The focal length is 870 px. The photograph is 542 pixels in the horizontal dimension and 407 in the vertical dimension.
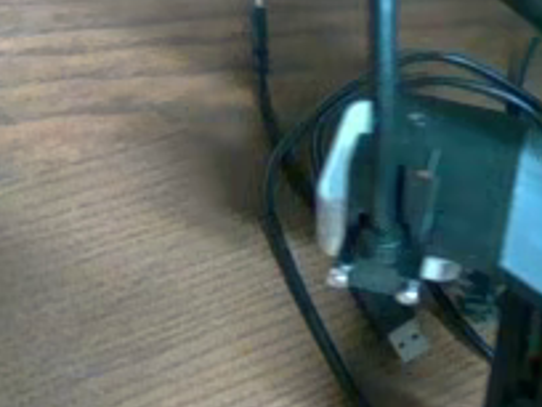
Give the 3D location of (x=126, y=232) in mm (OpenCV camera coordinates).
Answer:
(-49, 11, 306)

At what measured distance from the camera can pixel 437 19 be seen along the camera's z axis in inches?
15.88

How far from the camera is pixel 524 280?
8.27 inches

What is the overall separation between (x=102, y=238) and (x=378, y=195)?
0.398 ft

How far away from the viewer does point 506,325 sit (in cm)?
23.2

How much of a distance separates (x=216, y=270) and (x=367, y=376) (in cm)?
6.7

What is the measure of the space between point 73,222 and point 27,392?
6.0 cm

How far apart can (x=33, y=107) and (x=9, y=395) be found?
0.339ft

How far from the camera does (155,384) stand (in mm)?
285

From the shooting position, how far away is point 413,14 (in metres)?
0.400

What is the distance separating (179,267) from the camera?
306 mm

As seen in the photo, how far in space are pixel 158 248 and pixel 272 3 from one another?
12.7 centimetres

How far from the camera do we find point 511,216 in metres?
0.216

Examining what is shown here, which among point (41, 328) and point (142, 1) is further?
point (142, 1)

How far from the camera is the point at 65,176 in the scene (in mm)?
309

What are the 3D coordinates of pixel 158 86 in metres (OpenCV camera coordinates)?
(-0.041, -0.044, 0.337)

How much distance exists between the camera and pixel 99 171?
0.314 metres

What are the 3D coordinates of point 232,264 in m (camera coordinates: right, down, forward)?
(-0.013, 0.022, 0.313)

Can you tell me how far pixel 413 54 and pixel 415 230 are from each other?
18.8cm
